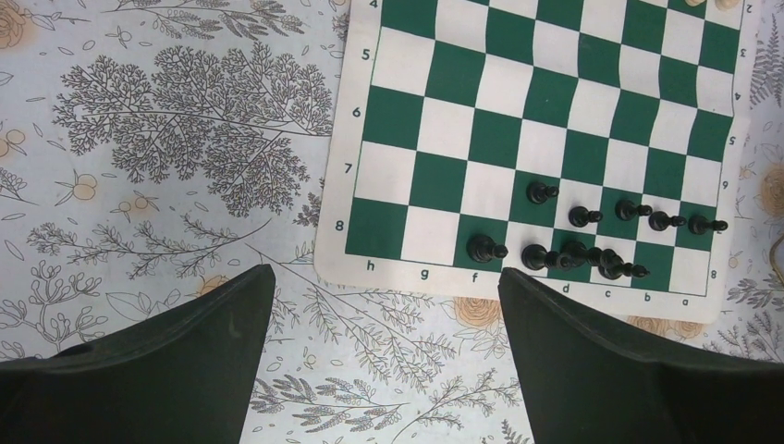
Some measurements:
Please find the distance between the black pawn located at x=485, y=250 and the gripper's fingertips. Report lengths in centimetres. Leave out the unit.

13.6

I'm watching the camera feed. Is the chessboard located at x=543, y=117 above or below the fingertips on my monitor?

above

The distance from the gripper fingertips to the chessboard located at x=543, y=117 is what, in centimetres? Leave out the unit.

20.2

